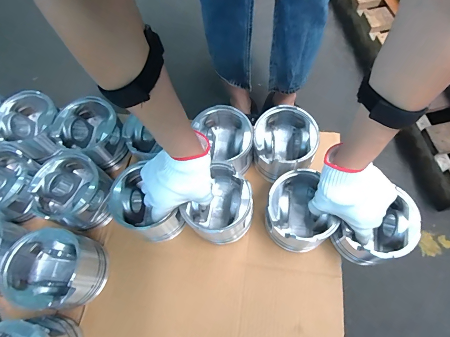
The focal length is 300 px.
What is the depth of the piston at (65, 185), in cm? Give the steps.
Edge pixels: (28, 188), (110, 188)
True size ≈ 13.7 cm
Size in pixels = 110 - 28 = 82 px
Depth = focal length * true size / size in pixels = 300 * 13.7 / 82 = 50.1 cm
